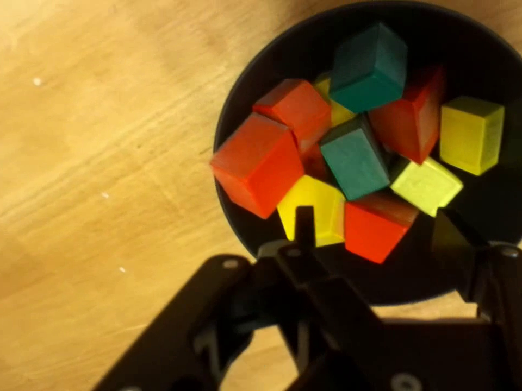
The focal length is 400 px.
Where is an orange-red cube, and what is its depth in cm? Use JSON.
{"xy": [376, 231], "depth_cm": 23.9}
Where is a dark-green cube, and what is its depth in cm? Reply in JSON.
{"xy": [368, 67], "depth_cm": 18.7}
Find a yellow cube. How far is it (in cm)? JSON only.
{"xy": [471, 136], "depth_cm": 21.5}
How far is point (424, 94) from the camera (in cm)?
20.4
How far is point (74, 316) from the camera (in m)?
0.378
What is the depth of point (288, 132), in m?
0.205
